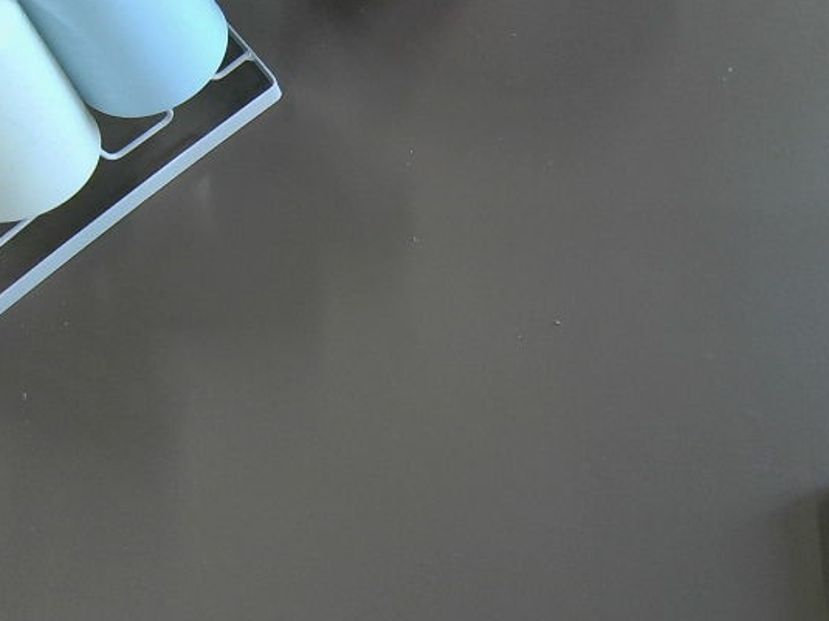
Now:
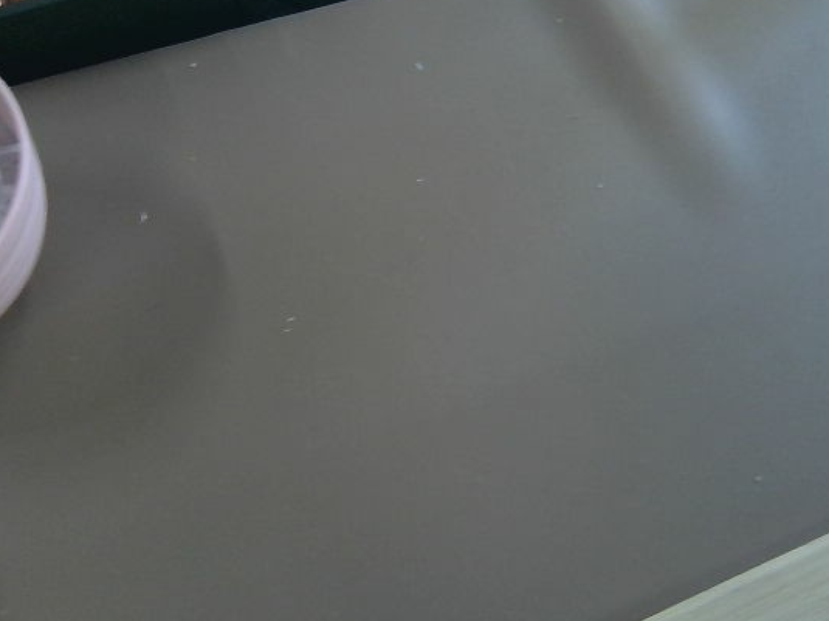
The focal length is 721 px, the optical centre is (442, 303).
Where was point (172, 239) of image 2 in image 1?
out of view
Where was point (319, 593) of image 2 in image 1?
[695, 331]
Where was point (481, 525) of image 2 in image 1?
out of view
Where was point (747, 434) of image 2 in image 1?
out of view
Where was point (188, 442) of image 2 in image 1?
[604, 150]
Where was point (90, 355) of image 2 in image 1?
[529, 37]
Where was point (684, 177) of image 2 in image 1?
out of view
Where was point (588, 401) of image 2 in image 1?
out of view
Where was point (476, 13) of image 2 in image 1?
out of view
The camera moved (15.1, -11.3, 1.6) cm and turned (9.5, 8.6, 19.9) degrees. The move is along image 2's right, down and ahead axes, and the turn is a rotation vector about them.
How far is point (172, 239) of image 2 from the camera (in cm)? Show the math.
In image 1: out of view, so can't triangulate
Depth ≈ 45.7 cm
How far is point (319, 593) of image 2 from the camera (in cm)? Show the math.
In image 1: (695, 331)
Lens distortion: small
Corrected for the turn = (695, 331) rotated by (-9.5, -8.6, -19.9) degrees = (597, 379)
Parallax in x = 597 − 319 = 278 px
Pixels from centre = 597 − 442 = 155 px
Depth = (focal length × move right − pixels from centre × move ahead) / parallax = (721 × 15.1 − 155 × 1.6) / 278 = (10887.1 − 248) / 278 = 10639.1 / 278 = 38.3 cm
